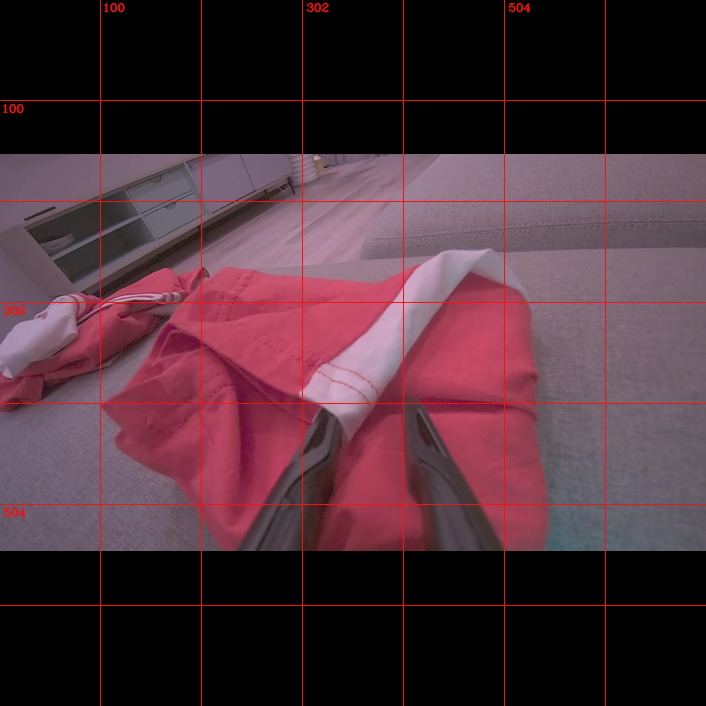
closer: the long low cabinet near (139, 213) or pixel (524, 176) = Pixel (524, 176).
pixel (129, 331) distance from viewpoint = 12 in.
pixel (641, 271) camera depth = 7 in.
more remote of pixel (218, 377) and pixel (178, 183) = Pixel (178, 183).
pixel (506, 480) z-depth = 3 in.
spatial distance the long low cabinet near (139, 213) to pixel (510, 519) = 93 in.
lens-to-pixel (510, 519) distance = 3 in.
